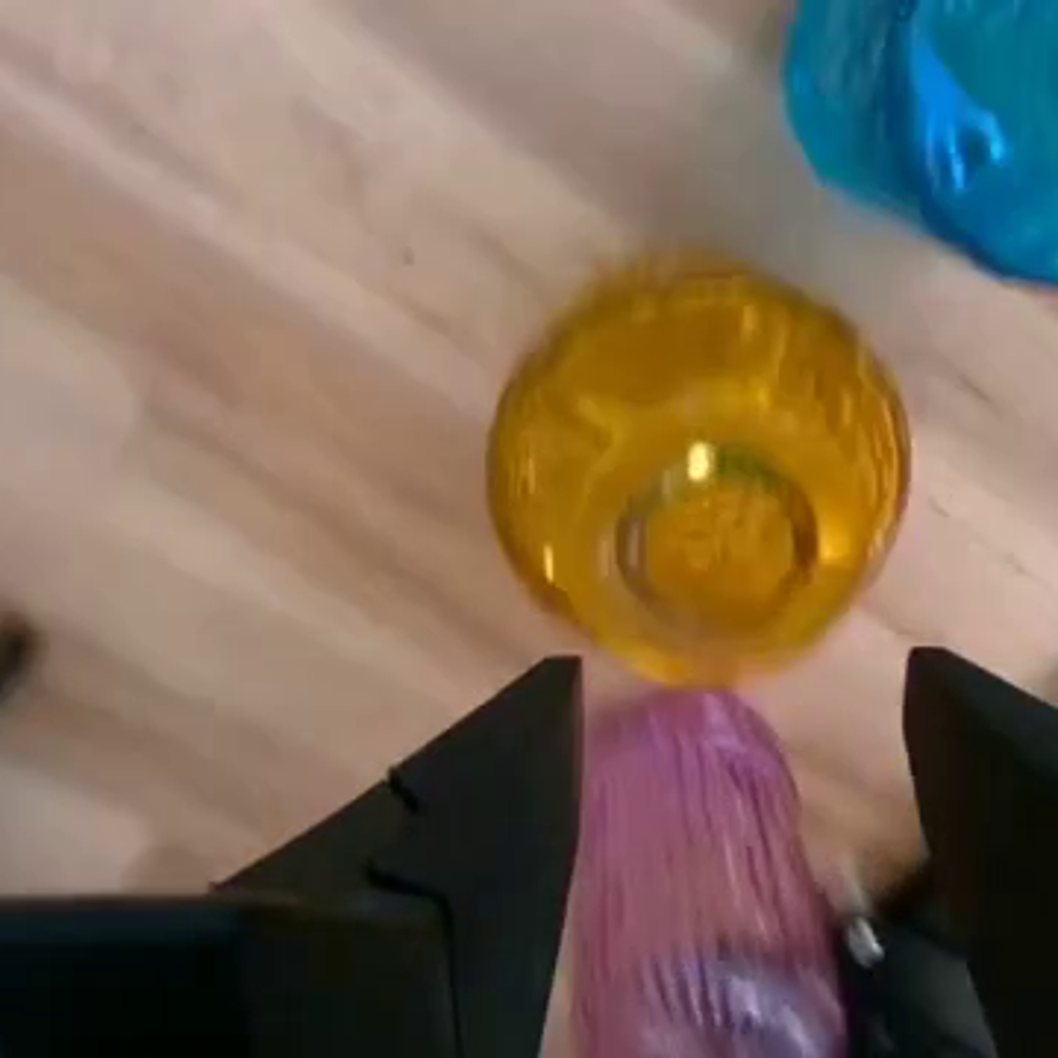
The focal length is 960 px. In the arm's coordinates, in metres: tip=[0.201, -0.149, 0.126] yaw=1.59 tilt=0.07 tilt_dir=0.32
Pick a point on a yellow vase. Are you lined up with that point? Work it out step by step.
Yellow vase: at (700, 451)
Spot straight below the gripper: (721, 551)
Gap right in the picture: about -0.003 m
Gap up in the picture: about 0.015 m
Picture right, in the arm's axes = (cos(yaw), sin(yaw)) = (cos(1.59), sin(1.59)) = (-0.019, 1.000)
Picture up, in the arm's axes = (-sin(yaw), cos(yaw)) = (-1.000, -0.019)
Move = gap right * picture right + gap up * picture up = -0.003 * (-0.019, 1.000) + 0.015 * (-1.000, -0.019) = (-0.015, -0.003) m
Target = tip + move = (0.201, -0.149) + (-0.015, -0.003) = (0.186, -0.152) m
Length of the move = sqrt((-0.015)^2 + (-0.003)^2) = 0.015 m
Lined up (within 0.02 m)? 0.015 < 0.02, so yes
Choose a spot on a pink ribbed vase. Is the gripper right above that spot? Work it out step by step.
Pink ribbed vase: at (700, 909)
Spot straight below the gripper: (721, 551)
Gap right in the picture: about 0.002 m
Gap up in the picture: about -0.100 m
Picture right, in the arm's axes = (cos(yaw), sin(yaw)) = (cos(1.59), sin(1.59)) = (-0.019, 1.000)
Picture up, in the arm's axes = (-sin(yaw), cos(yaw)) = (-1.000, -0.019)
Move = gap right * picture right + gap up * picture up = 0.002 * (-0.019, 1.000) + (-0.100) * (-1.000, -0.019) = (0.100, 0.004) m
Target = tip + move = (0.201, -0.149) + (0.100, 0.004) = (0.301, -0.145) m
Length of the move = sqrt(0.100^2 + 0.004^2) = 0.100 m
Lined up (within 0.02 m)? 0.100 >= 0.02, so no
